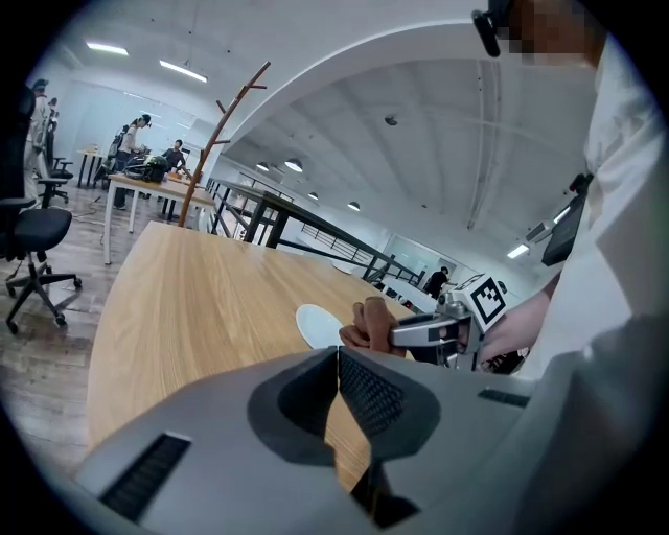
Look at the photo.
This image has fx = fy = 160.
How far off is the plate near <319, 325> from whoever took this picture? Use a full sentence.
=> The depth at the plate near <319, 325> is 1.2 ft.
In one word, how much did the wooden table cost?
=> Unknown
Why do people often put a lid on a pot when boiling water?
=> The lid traps heat and steam, so the water boils faster.
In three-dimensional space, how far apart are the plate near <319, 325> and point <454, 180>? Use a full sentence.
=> The direct distance between the plate near <319, 325> and point <454, 180> works out to 15.2 ft.
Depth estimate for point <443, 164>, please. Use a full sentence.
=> The camera sees point <443, 164> at a depth of 9.2 ft.
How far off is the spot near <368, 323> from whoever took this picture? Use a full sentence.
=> Judging by eye, the spot near <368, 323> is 0.6 ft from the camera.
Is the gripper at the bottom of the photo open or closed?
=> Closed, or nearly so
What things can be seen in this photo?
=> There are wooden tables, a white round plate, a coat stand, a black office chair, a railing, ceiling lights, gripper devices and several people.
